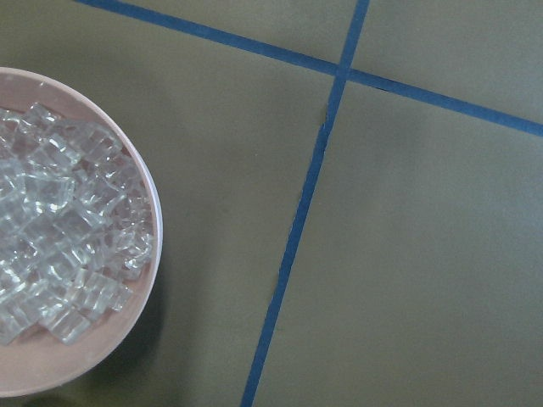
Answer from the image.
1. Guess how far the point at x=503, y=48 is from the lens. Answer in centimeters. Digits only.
33.1
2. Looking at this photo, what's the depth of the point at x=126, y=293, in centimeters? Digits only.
29.2
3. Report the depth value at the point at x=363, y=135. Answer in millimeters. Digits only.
332
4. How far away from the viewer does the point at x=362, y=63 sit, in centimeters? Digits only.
32.9
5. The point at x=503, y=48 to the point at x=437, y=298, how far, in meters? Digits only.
0.220
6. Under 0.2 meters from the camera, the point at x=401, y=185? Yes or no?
No
